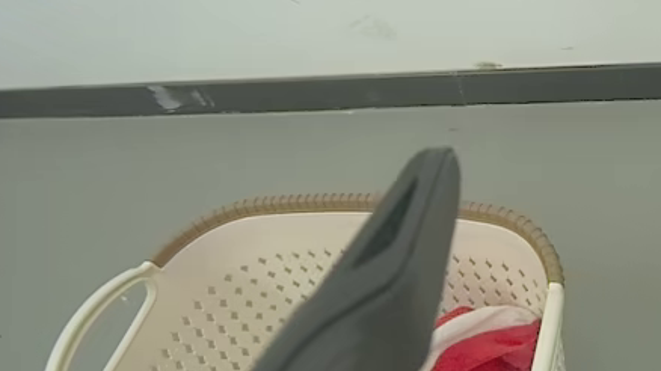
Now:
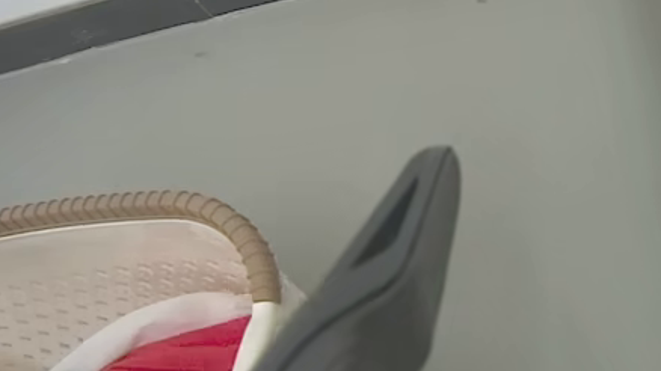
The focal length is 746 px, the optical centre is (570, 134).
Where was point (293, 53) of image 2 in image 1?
[524, 143]
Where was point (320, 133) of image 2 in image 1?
[538, 205]
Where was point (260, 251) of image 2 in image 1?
[549, 254]
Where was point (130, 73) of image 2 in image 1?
[396, 131]
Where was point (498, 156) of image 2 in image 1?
out of view
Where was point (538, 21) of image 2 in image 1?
out of view
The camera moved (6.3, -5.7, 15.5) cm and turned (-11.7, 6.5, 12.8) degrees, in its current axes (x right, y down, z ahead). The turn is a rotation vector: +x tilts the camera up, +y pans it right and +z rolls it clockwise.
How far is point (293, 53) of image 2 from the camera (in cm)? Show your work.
Same point in image 1: (524, 143)
Lens distortion: small
With the camera's turn undone = (524, 143) rotated by (11.7, -6.5, -12.8) degrees = (423, 9)
Disparity in x = 423 − 293 = 130 px
Pixels from centre = 423 − 570 = -147 px
Depth = (focal length × move right − pixels from centre × move ahead) ÷ disparity = (746 × 6.3 − (-147) × 15.5) ÷ 130 = (4699.8 − (-2278.5)) ÷ 130 = 6978.3 ÷ 130 = 53.7 cm
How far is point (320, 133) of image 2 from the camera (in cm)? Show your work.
Same point in image 1: (538, 205)
Lens distortion: small
With the camera's turn undone = (538, 205) rotated by (11.7, -6.5, -12.8) degrees = (452, 68)
Disparity in x = 452 − 320 = 132 px
Pixels from centre = 452 − 570 = -118 px
Depth = (focal length × move right − pixels from centre × move ahead) ÷ disparity = (746 × 6.3 − (-118) × 15.5) ÷ 132 = (4699.8 − (-1829)) ÷ 132 = 6528.8 ÷ 132 = 49.5 cm
